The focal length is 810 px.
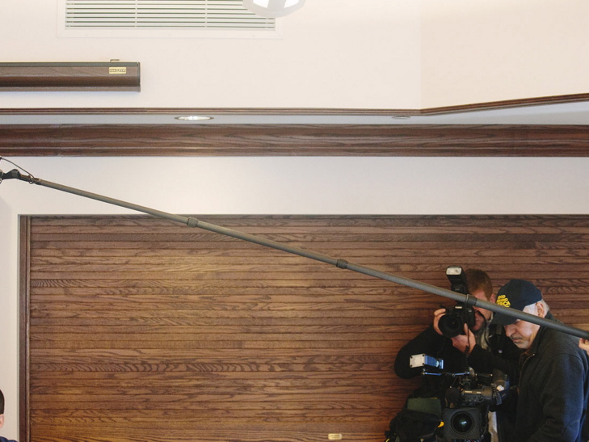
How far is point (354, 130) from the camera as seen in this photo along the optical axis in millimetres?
4077

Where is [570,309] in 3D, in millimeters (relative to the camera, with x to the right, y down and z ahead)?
(1442, 461, 4215)

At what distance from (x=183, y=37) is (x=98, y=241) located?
1.22m

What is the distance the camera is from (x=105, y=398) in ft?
13.8

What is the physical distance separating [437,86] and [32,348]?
2.44m

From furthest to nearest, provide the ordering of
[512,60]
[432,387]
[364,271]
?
[432,387] → [512,60] → [364,271]

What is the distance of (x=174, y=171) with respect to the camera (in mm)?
4136

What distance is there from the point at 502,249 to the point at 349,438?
127cm

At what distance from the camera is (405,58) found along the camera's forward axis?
3.61m

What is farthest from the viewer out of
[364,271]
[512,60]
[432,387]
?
[432,387]

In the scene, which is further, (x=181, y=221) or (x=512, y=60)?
(x=512, y=60)

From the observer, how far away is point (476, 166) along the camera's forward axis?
415 cm

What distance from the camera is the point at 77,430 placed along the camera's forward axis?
4.20 m

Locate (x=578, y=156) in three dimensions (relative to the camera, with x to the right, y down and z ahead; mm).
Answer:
(1465, -333, 4134)

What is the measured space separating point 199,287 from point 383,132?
123 cm

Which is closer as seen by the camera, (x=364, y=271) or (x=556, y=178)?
(x=364, y=271)

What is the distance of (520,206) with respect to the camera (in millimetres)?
4145

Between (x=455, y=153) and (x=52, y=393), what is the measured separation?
241 centimetres

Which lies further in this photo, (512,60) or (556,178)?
(556,178)

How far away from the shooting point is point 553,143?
4097 millimetres

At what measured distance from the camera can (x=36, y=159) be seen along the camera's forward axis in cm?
414

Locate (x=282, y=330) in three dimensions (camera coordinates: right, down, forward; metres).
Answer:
(-0.06, 0.57, 4.22)

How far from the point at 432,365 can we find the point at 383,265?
0.68 meters
